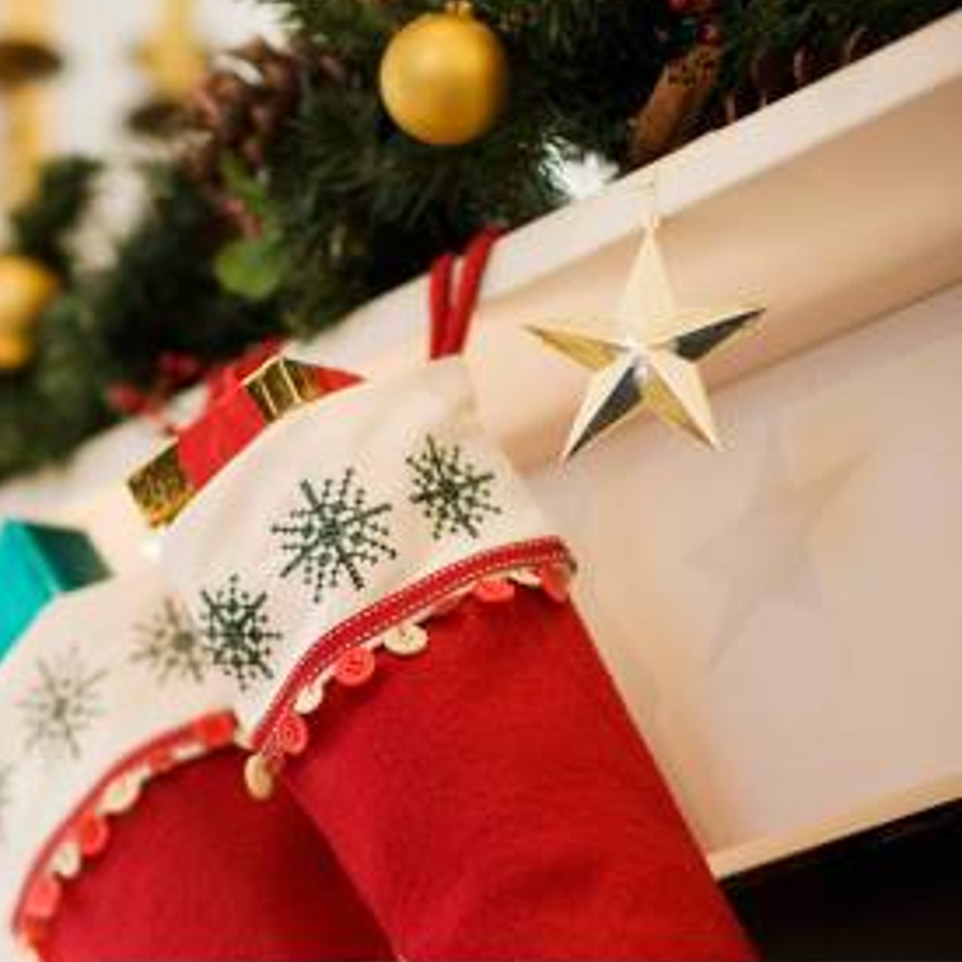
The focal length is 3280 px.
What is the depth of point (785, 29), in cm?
123.8
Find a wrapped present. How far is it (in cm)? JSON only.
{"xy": [1, 610], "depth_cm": 133.9}
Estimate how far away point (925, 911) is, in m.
1.303
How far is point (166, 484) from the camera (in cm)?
127.4
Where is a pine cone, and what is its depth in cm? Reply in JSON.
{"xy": [246, 110], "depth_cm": 138.8}
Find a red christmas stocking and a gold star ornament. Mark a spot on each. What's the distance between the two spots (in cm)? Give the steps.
Red christmas stocking: at (522, 865), depth ≈ 116.5 cm
Gold star ornament: at (645, 355), depth ≈ 120.6 cm
Gap across the image ≈ 19.2 cm
Depth gap = 120.6 − 116.5 = 4.1 cm
Straight-line distance = √(gap across the image² + depth gap²) = √(19.2² + 4.1²) = 19.6 cm
